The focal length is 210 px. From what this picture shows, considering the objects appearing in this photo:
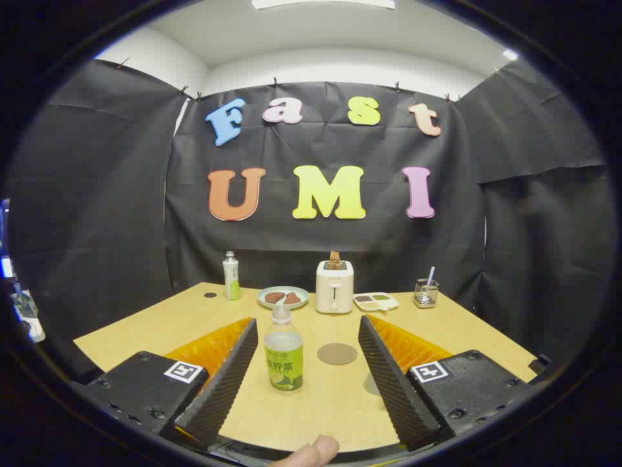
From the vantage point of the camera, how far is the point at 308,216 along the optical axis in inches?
38.56

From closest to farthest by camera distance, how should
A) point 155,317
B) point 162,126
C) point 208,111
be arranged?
point 155,317 < point 162,126 < point 208,111

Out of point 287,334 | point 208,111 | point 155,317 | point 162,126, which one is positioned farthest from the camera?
point 208,111

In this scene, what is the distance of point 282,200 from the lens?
98.8 cm

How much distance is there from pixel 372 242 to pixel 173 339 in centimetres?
89.5

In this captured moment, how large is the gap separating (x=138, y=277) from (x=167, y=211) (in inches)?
17.77

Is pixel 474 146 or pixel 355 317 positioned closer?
pixel 355 317

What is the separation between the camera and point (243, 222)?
0.983 meters

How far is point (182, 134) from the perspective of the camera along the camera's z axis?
0.964 meters

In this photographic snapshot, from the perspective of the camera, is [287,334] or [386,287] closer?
[287,334]

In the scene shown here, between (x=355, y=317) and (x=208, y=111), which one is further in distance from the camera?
(x=208, y=111)

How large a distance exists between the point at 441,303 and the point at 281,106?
4.620 feet

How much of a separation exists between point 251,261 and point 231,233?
0.187 metres

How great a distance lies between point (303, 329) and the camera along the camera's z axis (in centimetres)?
52.1

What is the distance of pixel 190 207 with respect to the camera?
0.970 m

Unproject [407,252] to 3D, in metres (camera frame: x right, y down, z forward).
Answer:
(0.469, 0.105, 0.940)

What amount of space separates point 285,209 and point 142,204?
2.524 ft

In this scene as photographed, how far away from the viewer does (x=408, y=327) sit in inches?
19.47

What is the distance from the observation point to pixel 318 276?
2.141ft

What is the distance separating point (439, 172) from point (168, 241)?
1540 millimetres

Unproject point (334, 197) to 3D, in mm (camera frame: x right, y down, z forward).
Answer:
(109, -197, 980)

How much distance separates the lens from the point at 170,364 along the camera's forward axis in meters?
0.059

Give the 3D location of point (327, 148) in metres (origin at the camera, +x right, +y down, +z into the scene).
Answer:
(0.085, -0.504, 0.992)
